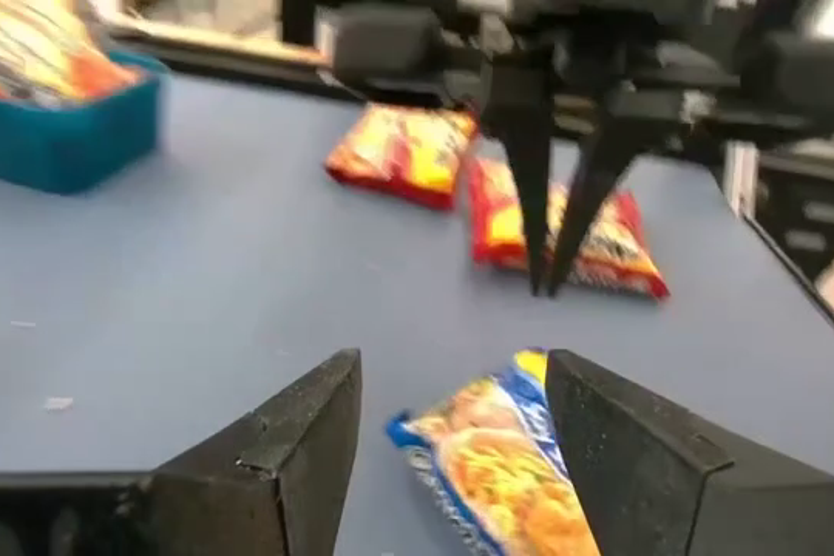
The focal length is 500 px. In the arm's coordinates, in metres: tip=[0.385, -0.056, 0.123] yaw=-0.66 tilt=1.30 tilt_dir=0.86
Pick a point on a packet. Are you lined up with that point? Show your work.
Packet: at (613, 264)
Spot straight below the gripper: below the image
Gap right in the image ≈ 0.146 m
Gap up in the image ≈ 0.205 m
Image right, in the arm's axes = (cos(yaw), sin(yaw)) = (cos(-0.66), sin(-0.66)) = (0.790, -0.613)
Image up, in the arm's axes = (-sin(yaw), cos(yaw)) = (0.613, 0.790)
Move = gap right · image right + gap up · image up = 0.146 · (0.790, -0.613) + 0.205 · (0.613, 0.790) = (0.241, 0.072) m
New position = tip + move = (0.385, -0.056) + (0.241, 0.072) = (0.626, 0.016) m
Distance to move = √(0.241² + 0.072²) = 0.252 m
Lined up (within 0.02 m)? 0.252 ≥ 0.02, so no
